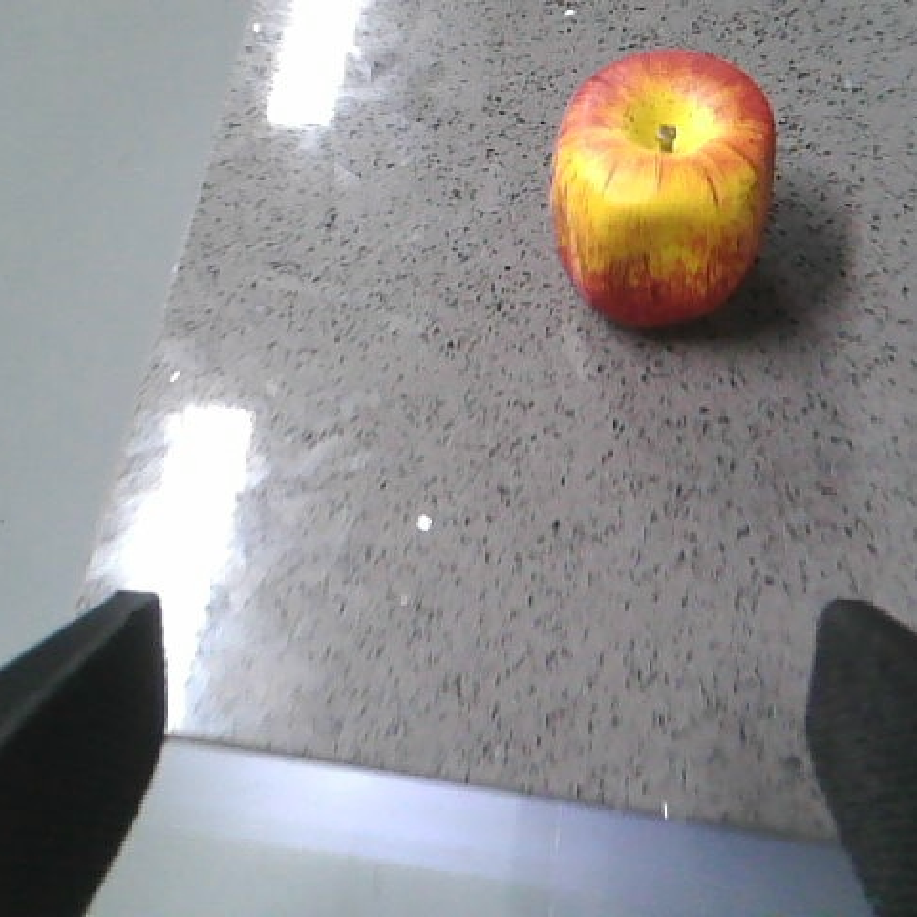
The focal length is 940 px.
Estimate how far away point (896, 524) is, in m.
0.283
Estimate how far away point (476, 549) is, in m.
0.291
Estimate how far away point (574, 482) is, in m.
0.296
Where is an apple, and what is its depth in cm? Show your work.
Location: (667, 134)
Endpoints: (652, 325), (670, 50)
Apparent size = √((670 - 652)² + (325 - 50)²) = 276 px
Actual size ≈ 8.0 cm
Depth = focal length · actual size / apparent size = 940 · 8.0 / 276 = 27.2 cm
